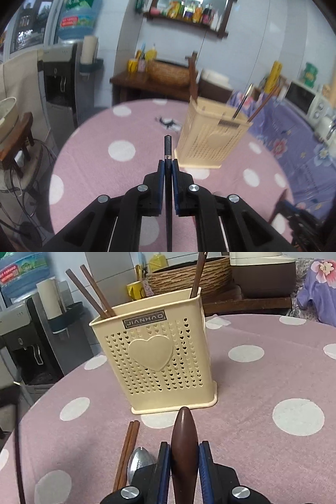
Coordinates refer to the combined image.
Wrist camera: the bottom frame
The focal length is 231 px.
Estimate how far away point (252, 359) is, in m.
0.40
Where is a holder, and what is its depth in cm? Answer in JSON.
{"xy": [155, 365], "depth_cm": 29.4}
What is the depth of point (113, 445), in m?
0.30
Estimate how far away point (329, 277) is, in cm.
58.8
